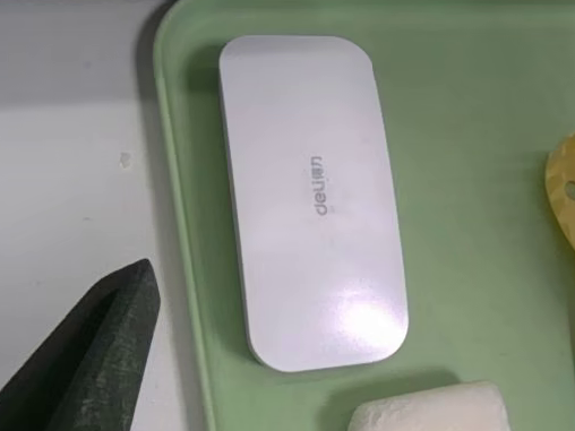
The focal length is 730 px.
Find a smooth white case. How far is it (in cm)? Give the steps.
Location: (319, 246)
Opposite edges: (295, 37), (333, 367)
Size in the image = sqrt((333 - 295)**2 + (367 - 37)**2) = 332 px
Actual size ~ 13.0 cm
Distance = focal length * actual size / size in the image = 730 * 13.0 / 332 = 28.6 cm
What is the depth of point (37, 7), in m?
0.290
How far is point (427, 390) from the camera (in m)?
0.304
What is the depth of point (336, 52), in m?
0.288
